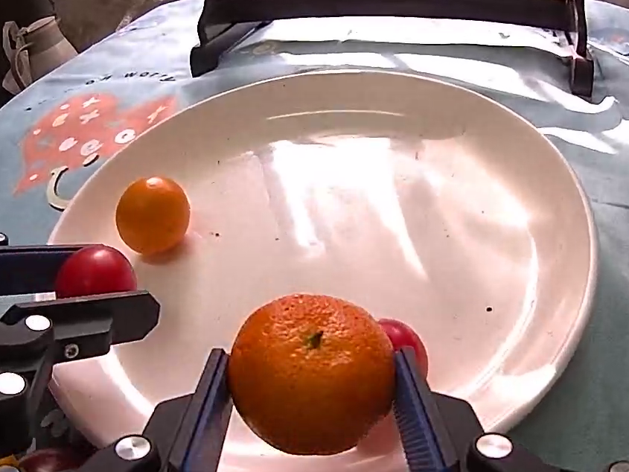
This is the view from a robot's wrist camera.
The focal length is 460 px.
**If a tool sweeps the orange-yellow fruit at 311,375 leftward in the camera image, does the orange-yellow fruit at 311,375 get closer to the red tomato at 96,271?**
yes

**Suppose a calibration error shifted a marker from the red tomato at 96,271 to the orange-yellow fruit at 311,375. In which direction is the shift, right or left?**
right

